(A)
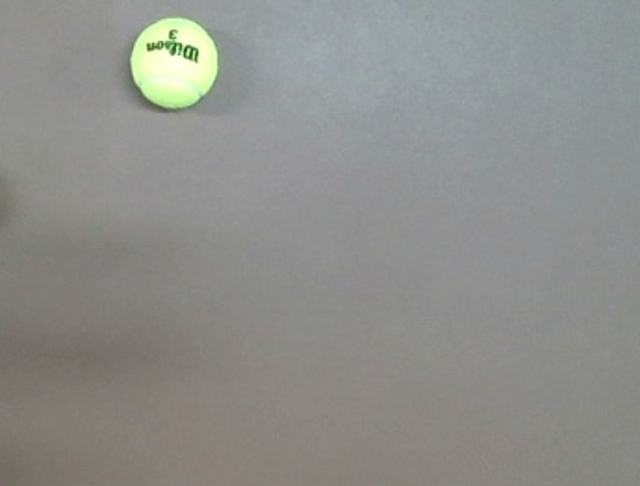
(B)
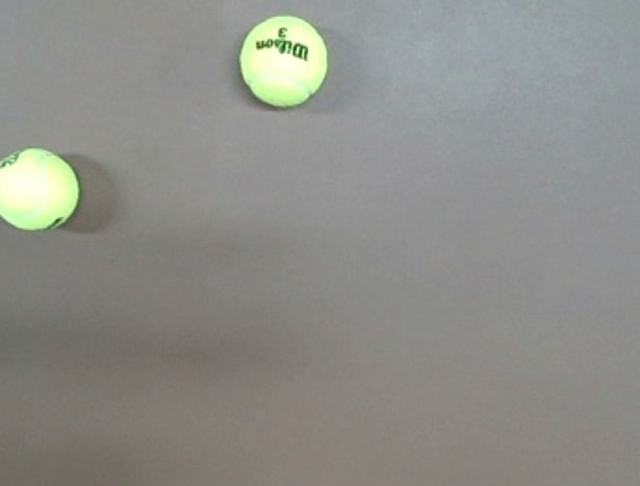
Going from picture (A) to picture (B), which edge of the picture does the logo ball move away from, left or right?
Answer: Left.
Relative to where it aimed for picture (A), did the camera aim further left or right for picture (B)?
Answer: Left.
